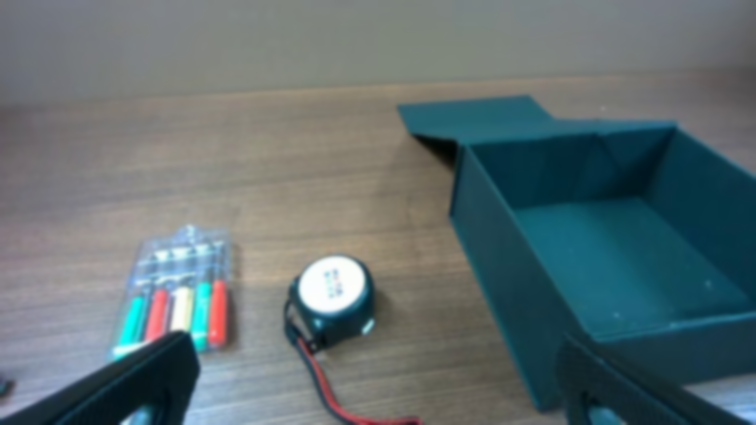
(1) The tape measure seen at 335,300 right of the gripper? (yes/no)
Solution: no
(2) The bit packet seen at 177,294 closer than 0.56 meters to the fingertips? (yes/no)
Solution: yes
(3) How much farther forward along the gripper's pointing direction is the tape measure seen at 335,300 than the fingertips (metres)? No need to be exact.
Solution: 0.13
